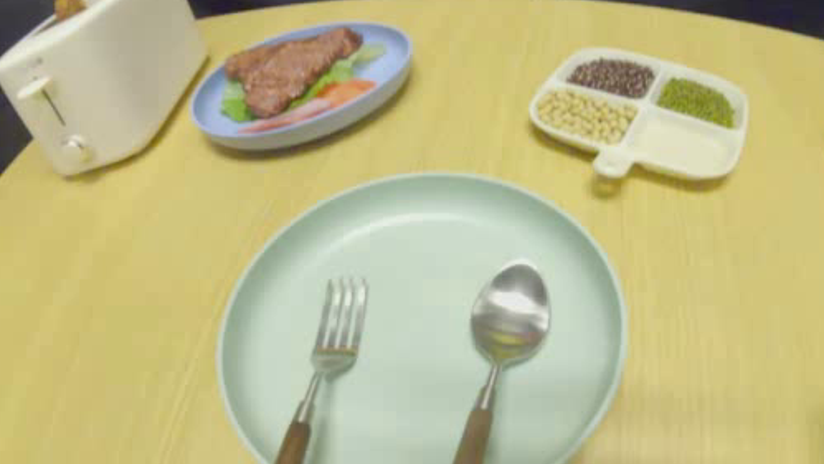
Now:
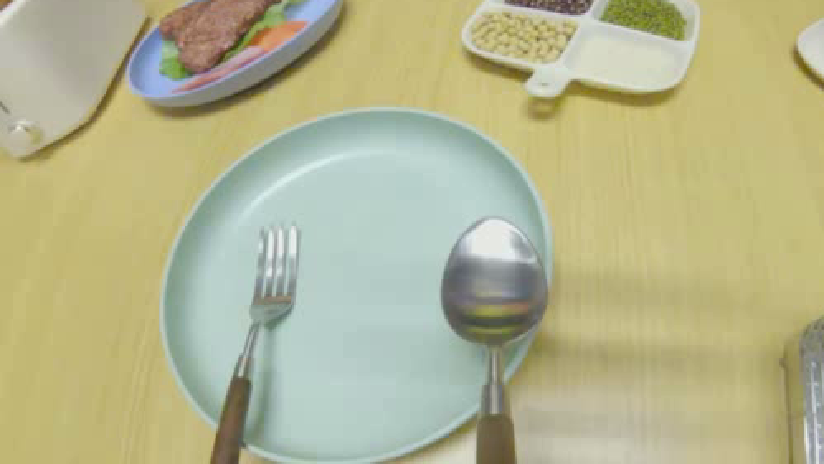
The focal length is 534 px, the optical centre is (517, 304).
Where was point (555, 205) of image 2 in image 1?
[625, 283]
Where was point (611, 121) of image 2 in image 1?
[670, 204]
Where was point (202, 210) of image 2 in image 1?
[270, 251]
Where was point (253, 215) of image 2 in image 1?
[321, 265]
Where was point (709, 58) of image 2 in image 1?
[756, 147]
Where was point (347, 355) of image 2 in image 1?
[412, 410]
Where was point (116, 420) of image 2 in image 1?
[147, 451]
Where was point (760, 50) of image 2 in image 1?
[801, 140]
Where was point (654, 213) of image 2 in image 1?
[711, 291]
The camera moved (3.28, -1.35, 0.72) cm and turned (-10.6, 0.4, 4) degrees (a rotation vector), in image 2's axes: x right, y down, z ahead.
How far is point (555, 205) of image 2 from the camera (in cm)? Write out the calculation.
Match in image 1: (625, 283)
Lens distortion: too large to triangulate
Depth by eye ≈ 29.1 cm
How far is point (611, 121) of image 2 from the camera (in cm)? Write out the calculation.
Match in image 1: (670, 204)
Lens distortion: too large to triangulate
Depth by eye ≈ 31.6 cm
